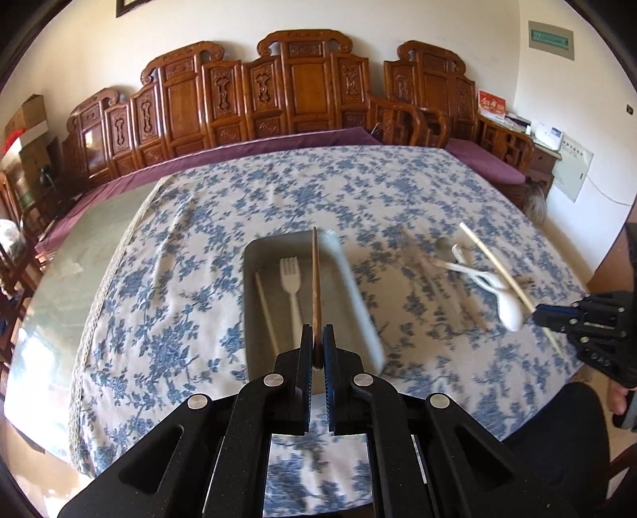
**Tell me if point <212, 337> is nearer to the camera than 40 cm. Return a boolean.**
True

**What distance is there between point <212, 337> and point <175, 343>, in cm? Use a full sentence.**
A string stretched from point <212, 337> to point <175, 343> would measure 5.5 cm.

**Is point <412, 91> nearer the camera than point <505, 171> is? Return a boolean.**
False

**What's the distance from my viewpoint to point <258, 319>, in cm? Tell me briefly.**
Measured from the camera, point <258, 319> is 28.6 cm away.

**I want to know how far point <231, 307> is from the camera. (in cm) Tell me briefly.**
The picture puts point <231, 307> at a depth of 30.7 cm.

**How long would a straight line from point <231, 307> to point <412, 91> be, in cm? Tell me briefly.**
The distance from point <231, 307> to point <412, 91> is 155.1 cm.

